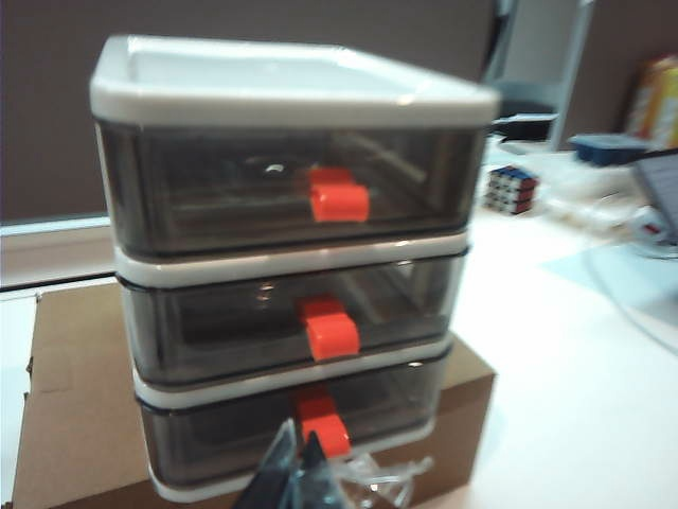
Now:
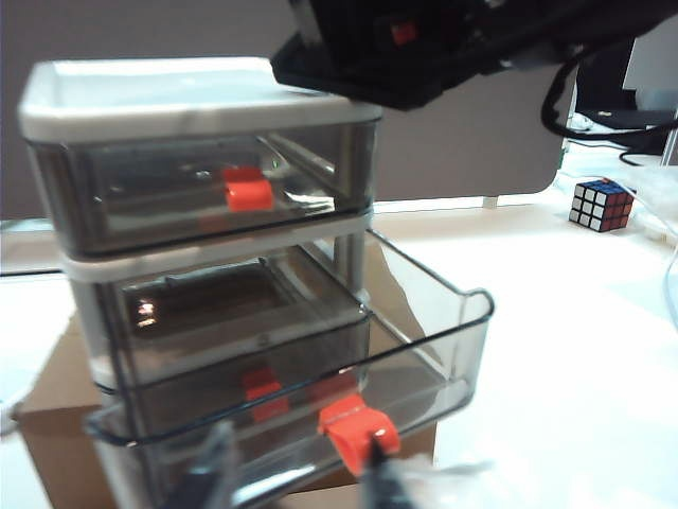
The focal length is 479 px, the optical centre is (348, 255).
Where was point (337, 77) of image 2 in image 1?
moved
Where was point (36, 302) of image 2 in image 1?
out of view
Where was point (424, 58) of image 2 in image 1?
moved
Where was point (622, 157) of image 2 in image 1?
[504, 143]
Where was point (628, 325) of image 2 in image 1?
[570, 301]
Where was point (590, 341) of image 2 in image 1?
[546, 321]
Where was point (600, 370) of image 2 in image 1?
[564, 348]
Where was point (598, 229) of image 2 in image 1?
[512, 212]
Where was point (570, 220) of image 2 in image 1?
[485, 205]
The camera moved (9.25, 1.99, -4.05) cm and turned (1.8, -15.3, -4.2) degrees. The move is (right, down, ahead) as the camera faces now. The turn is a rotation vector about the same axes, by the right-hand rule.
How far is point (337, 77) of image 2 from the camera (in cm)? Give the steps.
In image 1: it moved, so can't triangulate
Depth ≈ 19.5 cm
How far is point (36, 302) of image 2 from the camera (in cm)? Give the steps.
In image 1: out of view, so can't triangulate
Depth ≈ 54.7 cm
